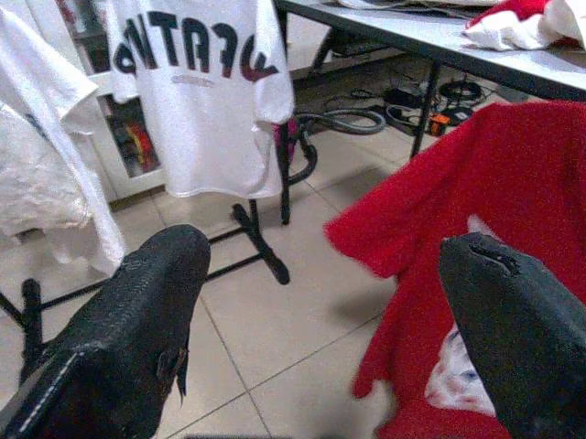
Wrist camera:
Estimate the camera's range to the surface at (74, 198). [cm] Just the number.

65.7

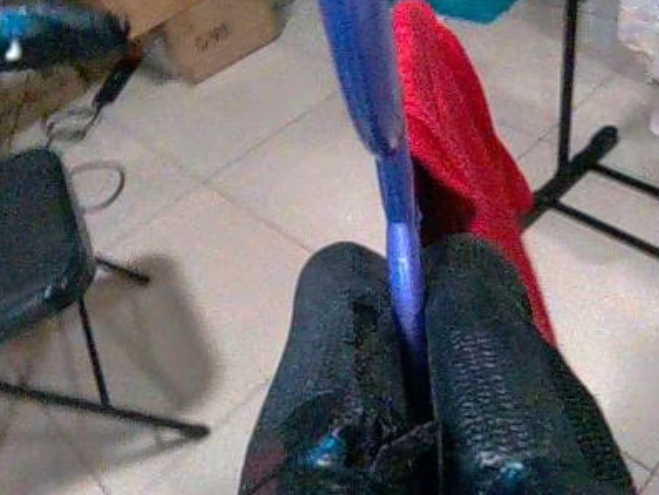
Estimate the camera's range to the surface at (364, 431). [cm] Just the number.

6.0

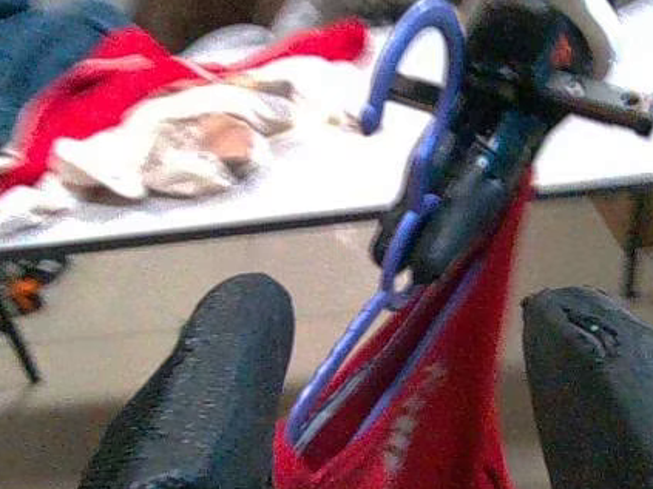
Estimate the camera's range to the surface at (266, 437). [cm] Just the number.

7.4

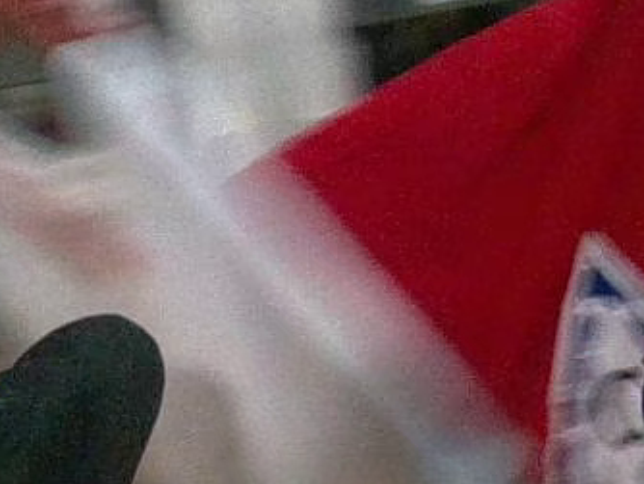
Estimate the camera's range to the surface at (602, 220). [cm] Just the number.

34.3

